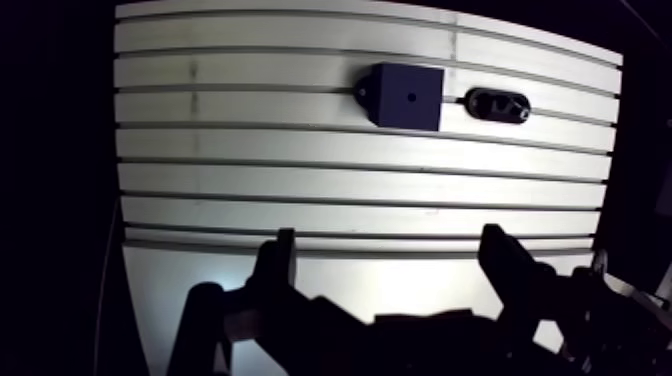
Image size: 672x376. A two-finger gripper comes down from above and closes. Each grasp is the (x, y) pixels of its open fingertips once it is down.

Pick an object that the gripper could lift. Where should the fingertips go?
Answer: [[393, 131], [399, 59]]

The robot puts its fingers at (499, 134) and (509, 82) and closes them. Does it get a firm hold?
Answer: Yes

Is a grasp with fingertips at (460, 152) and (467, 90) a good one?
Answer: No

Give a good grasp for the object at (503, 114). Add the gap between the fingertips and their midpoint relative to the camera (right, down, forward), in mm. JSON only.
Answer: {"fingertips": [[491, 126], [507, 86]], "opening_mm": 64, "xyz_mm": [250, -120, 488]}

